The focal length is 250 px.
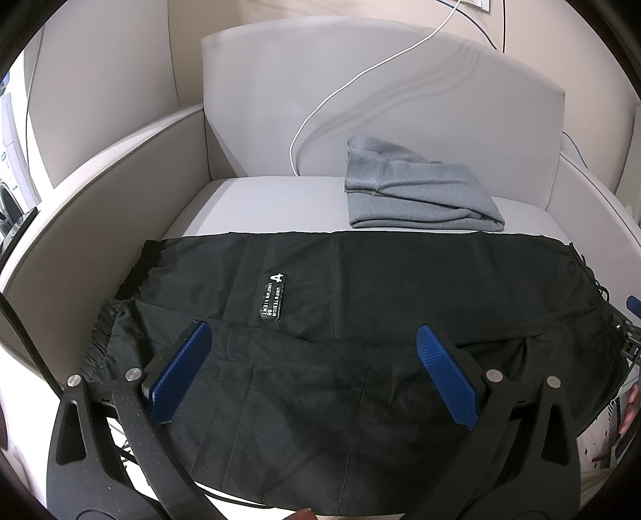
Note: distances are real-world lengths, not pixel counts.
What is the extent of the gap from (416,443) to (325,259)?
0.28 m

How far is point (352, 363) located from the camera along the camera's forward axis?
10.02 inches

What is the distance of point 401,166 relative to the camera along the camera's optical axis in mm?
511

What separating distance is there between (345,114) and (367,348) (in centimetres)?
50.3

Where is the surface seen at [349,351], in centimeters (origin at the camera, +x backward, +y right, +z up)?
(-26.6, 3.7, -10.8)

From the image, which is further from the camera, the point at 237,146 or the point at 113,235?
the point at 237,146

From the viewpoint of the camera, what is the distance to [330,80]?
0.46m

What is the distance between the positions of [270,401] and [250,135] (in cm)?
58.9

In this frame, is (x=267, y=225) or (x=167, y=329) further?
(x=267, y=225)

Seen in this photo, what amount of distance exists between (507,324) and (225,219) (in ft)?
1.77

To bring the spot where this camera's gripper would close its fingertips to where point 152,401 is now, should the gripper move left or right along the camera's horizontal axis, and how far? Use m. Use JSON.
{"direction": "left", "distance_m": 0.053}

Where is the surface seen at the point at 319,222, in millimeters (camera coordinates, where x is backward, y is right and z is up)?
(-468, 4, 64)

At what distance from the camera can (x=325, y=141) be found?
561mm

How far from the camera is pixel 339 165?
595 mm

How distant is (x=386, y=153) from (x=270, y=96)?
1.025ft

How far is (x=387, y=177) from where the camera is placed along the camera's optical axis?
0.48m

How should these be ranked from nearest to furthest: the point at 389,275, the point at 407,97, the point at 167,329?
1. the point at 167,329
2. the point at 389,275
3. the point at 407,97

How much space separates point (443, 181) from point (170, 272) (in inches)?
22.16

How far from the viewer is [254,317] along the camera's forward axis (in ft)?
0.99

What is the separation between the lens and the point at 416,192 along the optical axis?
1.497ft

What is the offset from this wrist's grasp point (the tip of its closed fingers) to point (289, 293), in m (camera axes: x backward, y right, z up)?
(-0.201, -0.038, -0.016)

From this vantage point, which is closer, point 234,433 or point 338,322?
point 234,433

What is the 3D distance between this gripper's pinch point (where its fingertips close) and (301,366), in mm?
150

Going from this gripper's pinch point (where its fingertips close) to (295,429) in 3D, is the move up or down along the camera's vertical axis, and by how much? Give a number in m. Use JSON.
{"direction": "down", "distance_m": 0.137}

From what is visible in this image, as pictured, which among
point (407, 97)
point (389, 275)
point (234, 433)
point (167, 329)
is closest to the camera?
point (234, 433)

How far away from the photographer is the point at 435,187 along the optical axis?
46.8 centimetres

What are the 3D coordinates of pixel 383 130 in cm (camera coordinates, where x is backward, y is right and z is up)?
(-52.3, 15.8, 29.9)
